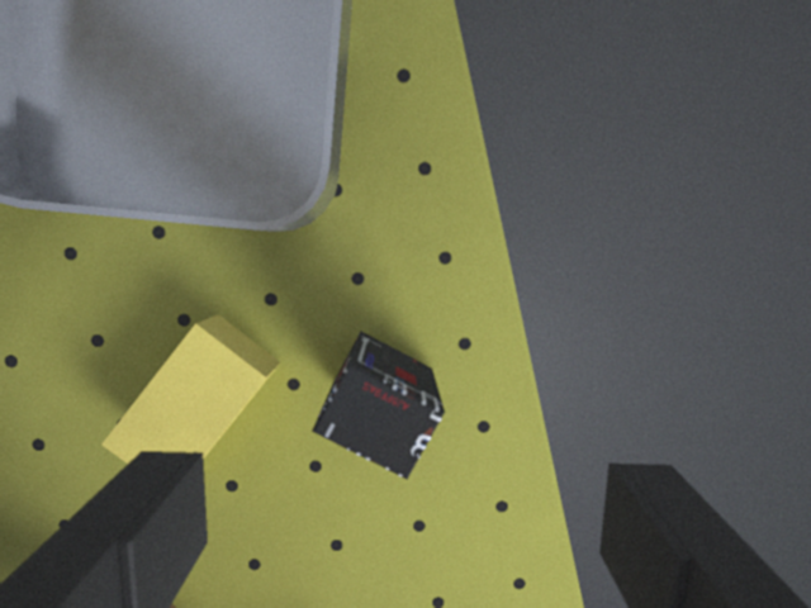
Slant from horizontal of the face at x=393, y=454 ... 0°
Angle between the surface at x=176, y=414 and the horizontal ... 0°
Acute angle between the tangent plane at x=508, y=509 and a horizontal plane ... 0°
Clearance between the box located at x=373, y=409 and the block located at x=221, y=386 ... 0.021m
